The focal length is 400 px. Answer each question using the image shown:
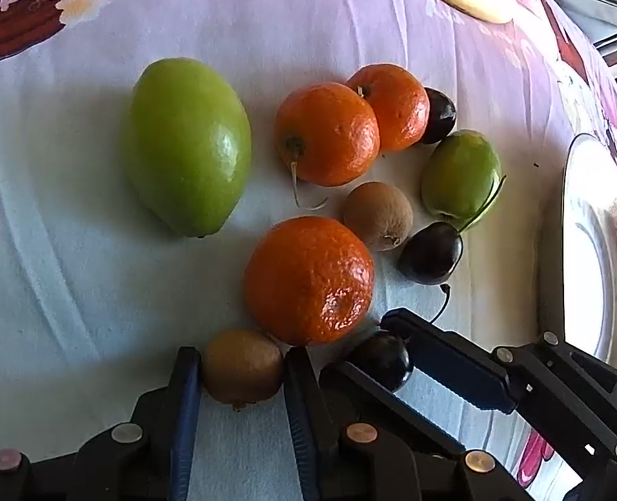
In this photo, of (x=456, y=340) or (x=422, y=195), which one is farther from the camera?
(x=422, y=195)

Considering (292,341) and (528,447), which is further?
(528,447)

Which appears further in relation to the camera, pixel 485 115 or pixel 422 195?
pixel 485 115

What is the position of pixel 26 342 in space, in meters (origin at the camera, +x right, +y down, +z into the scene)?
(-0.081, 0.027, 0.092)

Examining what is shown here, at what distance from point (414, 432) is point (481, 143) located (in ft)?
0.420

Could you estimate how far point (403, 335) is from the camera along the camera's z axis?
14.2 cm

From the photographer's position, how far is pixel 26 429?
0.284 ft

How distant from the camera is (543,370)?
123 millimetres

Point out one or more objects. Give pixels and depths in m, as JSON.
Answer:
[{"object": "small green fruit", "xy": [461, 172], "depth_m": 0.158}, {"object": "small brown kiwi", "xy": [241, 367], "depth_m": 0.108}, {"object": "large green fruit", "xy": [185, 146], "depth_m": 0.097}]

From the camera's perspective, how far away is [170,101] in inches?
3.74

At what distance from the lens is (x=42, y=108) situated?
0.335 feet

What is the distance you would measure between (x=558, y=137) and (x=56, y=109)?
324mm

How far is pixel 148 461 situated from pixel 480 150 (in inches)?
6.68

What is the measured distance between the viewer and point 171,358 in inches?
4.44

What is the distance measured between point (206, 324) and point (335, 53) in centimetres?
12.8

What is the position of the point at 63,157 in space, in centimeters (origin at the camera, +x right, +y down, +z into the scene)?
(-7.5, -3.0, 10.4)

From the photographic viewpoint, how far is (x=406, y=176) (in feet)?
0.564

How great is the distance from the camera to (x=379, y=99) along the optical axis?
14.1cm
